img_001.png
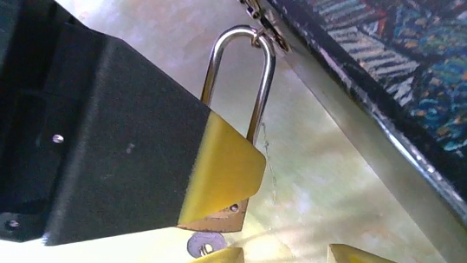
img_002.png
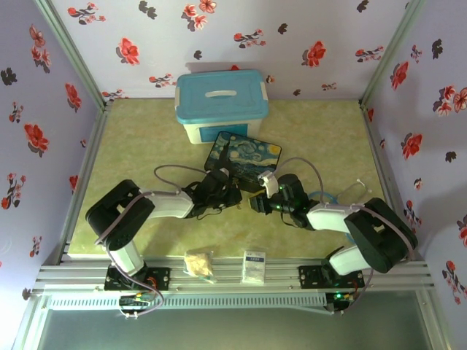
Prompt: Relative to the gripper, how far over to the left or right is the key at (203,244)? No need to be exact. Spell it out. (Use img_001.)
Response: Left by thirty-seven millimetres

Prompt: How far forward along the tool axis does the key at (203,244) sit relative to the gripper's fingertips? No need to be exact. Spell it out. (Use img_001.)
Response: Fifty-two millimetres

